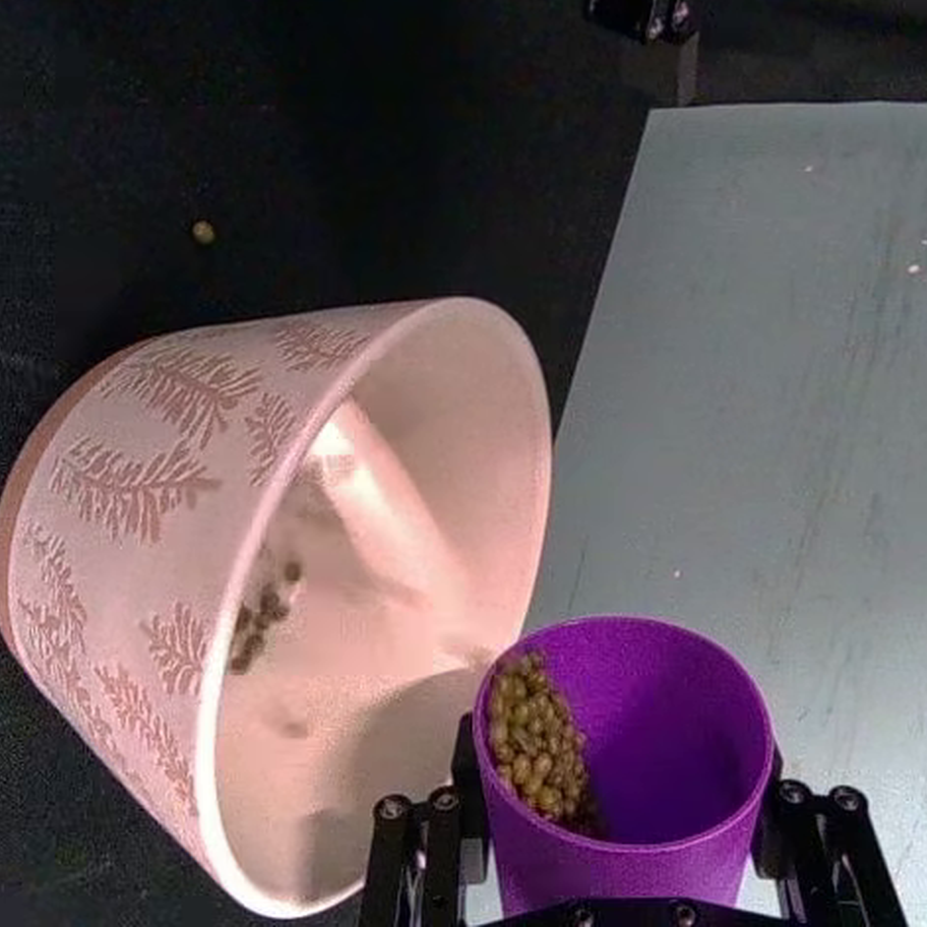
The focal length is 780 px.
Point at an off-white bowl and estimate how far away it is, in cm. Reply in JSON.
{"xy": [164, 538], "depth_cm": 12.6}
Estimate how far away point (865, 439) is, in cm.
68.8
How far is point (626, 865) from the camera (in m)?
0.120
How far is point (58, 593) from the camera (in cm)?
14.1
